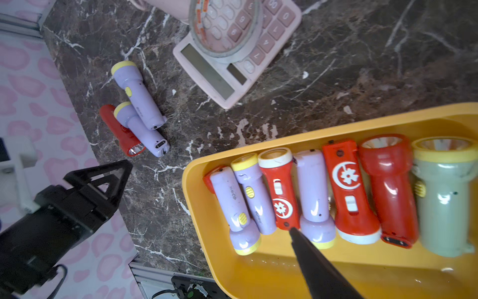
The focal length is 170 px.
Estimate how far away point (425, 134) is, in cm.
18.0
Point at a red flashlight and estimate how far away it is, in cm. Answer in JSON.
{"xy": [386, 153], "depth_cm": 16.9}
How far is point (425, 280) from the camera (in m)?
0.206
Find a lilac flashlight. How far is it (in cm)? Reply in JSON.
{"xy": [125, 72], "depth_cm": 30.8}
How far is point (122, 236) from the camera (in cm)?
55.6
